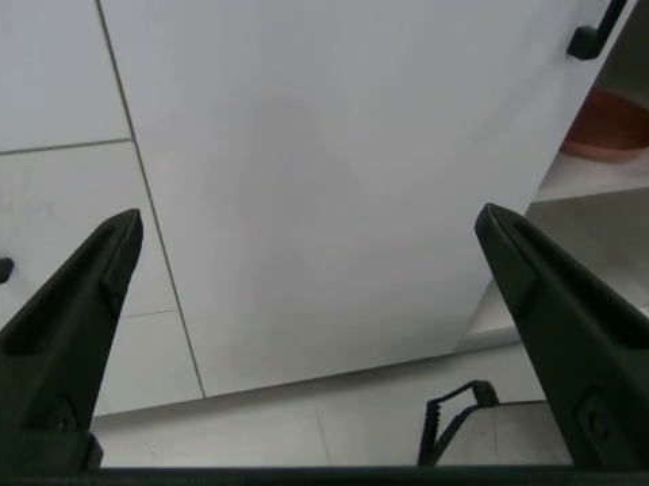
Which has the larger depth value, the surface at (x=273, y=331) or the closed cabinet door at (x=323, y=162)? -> the surface at (x=273, y=331)
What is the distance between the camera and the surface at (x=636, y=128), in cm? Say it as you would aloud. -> fifty-nine centimetres
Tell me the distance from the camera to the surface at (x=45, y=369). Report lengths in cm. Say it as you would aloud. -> seven centimetres
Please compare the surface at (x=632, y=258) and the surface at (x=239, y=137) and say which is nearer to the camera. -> the surface at (x=239, y=137)
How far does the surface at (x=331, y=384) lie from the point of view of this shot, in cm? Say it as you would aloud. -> seventy-five centimetres
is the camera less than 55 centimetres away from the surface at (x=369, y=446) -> no
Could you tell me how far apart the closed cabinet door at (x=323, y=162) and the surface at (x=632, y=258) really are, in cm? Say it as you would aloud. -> sixty-nine centimetres
